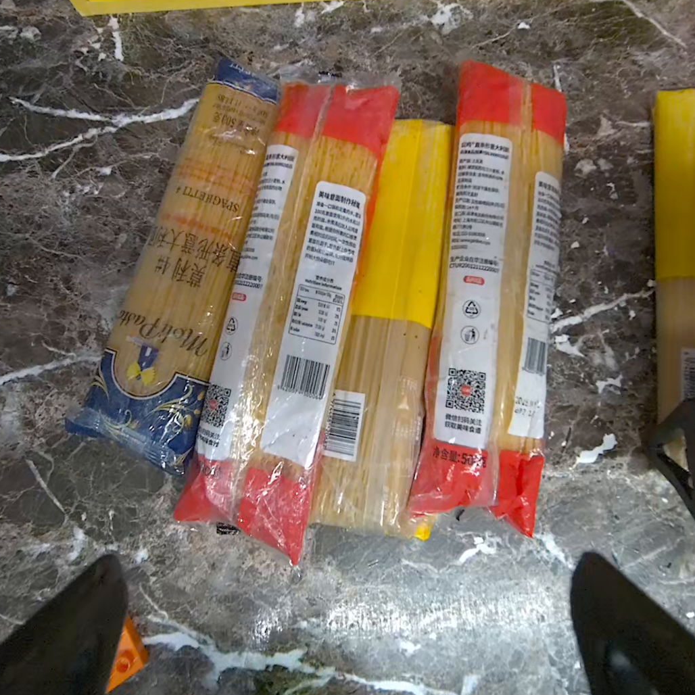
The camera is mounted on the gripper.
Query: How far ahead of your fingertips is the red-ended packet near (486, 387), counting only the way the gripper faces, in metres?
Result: 0.161
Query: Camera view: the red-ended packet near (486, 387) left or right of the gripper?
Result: right
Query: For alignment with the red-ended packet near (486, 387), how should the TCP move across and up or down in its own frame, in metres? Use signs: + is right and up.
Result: 0.083, -0.067
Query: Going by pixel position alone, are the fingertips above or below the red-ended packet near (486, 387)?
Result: below
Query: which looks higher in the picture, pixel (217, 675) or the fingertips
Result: the fingertips
